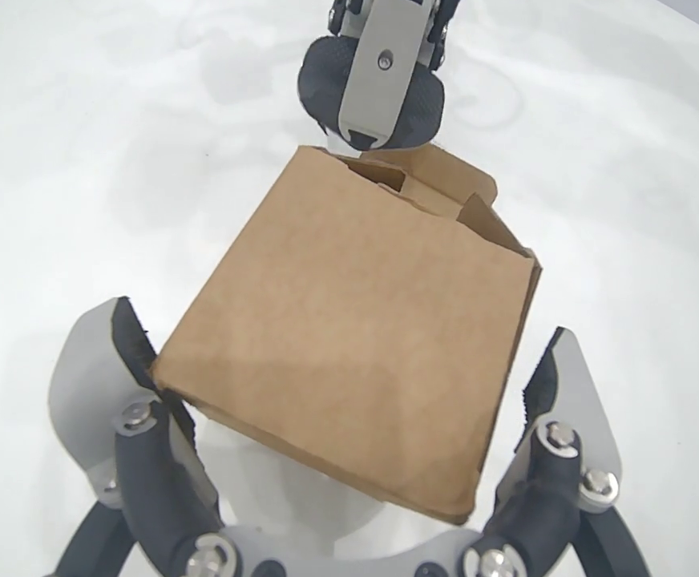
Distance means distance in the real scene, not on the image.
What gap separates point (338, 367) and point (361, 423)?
14mm

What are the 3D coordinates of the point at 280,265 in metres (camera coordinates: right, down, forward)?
(-0.018, -0.006, 0.099)

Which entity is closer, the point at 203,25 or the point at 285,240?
the point at 285,240

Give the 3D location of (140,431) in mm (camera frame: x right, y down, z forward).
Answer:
(-43, 29, 77)

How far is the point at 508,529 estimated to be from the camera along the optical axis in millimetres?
63

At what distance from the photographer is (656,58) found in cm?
34.6

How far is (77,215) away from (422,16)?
0.172 m

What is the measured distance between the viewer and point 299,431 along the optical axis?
0.267 feet

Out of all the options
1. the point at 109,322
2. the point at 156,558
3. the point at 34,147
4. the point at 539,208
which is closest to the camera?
the point at 156,558

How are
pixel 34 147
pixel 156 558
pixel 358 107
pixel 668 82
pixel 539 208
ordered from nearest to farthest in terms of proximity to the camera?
pixel 156 558 < pixel 358 107 < pixel 34 147 < pixel 539 208 < pixel 668 82

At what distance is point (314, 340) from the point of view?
9.1 centimetres

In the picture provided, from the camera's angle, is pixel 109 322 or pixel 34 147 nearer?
pixel 109 322

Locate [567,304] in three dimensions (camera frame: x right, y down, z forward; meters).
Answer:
(0.122, 0.009, 0.212)

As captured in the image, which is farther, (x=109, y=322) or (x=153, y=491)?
(x=109, y=322)

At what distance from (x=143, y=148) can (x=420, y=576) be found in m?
0.225

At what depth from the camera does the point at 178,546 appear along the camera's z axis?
0.197 ft

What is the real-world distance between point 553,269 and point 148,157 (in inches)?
9.11

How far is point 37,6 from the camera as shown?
23.7 cm

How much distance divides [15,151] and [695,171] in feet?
1.479

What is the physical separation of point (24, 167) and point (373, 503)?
9.07 inches

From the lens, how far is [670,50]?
0.358m

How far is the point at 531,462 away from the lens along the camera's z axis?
3.03 inches

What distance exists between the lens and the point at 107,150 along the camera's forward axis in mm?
200
